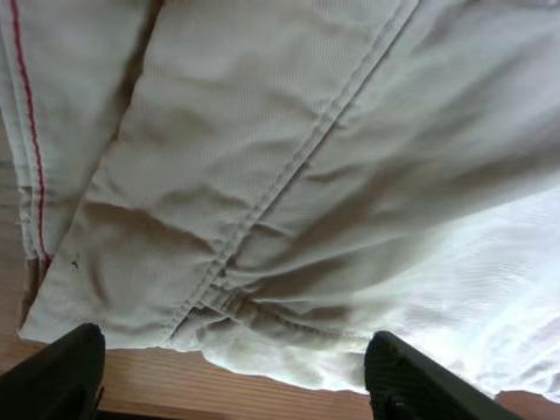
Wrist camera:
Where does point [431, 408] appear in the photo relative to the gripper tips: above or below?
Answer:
In the photo, point [431, 408] is below the gripper tips.
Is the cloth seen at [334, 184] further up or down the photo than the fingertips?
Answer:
In the photo, the cloth seen at [334, 184] appears further up.
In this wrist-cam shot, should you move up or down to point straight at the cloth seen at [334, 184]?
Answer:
Direction: up.
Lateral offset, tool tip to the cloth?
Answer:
Probably 0.024 meters to the right.
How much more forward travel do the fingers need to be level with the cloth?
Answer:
Roughly 0.015 meters ahead of the tips.
